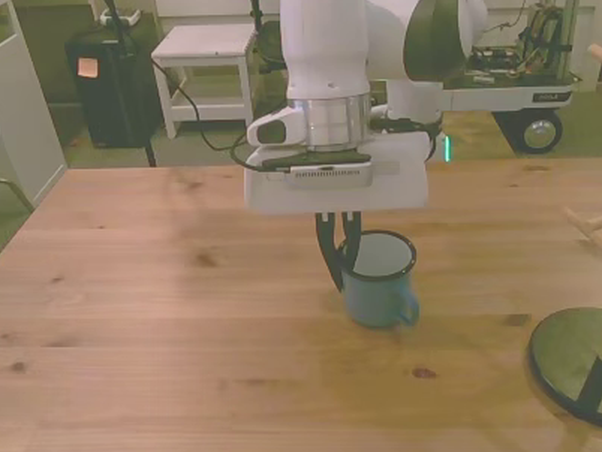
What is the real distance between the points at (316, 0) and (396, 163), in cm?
18.2
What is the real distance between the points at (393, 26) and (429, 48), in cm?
4.6
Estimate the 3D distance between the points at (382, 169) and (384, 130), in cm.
4.1
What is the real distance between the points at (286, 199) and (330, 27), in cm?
18.7
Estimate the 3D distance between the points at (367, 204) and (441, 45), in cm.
18.0
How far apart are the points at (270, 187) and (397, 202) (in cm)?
13.8
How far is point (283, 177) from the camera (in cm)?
63.0
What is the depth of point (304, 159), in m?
0.62
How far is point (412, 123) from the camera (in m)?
0.61
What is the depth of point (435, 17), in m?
0.58
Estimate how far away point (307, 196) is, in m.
0.63
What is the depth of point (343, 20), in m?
0.56
